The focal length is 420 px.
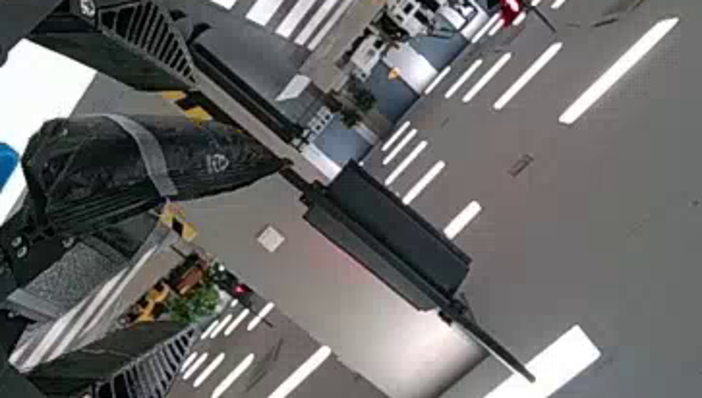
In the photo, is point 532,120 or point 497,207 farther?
point 532,120

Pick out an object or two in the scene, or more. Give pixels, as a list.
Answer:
- package [146, 169]

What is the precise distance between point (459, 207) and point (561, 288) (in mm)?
2218

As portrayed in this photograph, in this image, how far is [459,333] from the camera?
8.302ft

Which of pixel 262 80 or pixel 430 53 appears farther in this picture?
pixel 430 53

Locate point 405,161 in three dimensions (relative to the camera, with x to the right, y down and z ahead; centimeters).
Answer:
(113.6, -79.3, 884.2)

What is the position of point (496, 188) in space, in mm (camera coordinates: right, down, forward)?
(1469, -108, 4250)

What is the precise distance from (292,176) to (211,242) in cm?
110.1

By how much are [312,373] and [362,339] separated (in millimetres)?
2344

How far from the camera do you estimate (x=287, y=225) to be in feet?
7.964

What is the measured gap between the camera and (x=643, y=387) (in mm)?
1692

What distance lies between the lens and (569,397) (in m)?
1.929

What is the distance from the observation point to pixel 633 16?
4475 mm

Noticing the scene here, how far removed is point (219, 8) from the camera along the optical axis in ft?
8.283

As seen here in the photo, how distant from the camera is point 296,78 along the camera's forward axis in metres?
6.367

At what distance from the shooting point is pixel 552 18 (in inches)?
286.56

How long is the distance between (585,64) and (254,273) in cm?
427.8

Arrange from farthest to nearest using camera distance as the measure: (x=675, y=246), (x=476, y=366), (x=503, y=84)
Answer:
(x=503, y=84) → (x=476, y=366) → (x=675, y=246)
